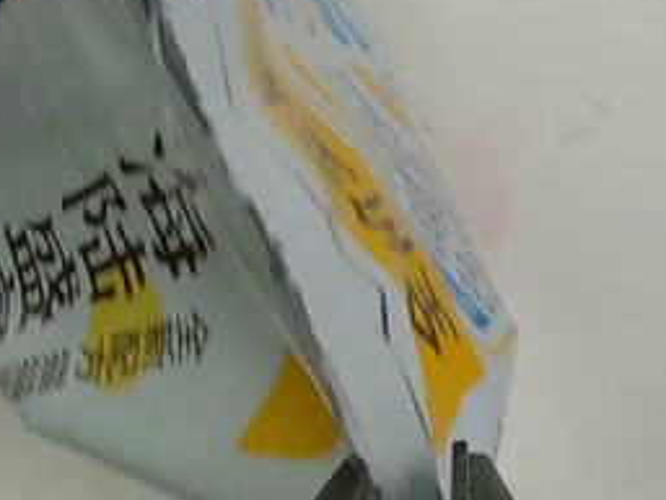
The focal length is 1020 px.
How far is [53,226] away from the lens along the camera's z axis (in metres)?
0.208

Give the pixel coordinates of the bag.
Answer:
(97, 102)

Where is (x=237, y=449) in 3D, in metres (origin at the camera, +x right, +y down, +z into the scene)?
(-0.016, 0.034, 0.174)

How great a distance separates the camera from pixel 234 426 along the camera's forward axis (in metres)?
0.174

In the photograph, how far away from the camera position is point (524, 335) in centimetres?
43.9

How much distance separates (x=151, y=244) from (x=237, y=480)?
0.146 feet

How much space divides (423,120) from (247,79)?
0.281 meters

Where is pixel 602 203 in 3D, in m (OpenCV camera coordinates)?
(0.122, -0.021, 0.454)

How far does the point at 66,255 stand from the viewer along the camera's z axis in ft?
0.675

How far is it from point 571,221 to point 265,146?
0.313 meters

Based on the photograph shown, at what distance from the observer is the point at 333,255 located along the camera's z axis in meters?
0.155

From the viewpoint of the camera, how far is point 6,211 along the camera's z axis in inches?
8.65

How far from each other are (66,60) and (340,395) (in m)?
0.085

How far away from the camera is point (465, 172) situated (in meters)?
0.445

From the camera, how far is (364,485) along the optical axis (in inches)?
5.04
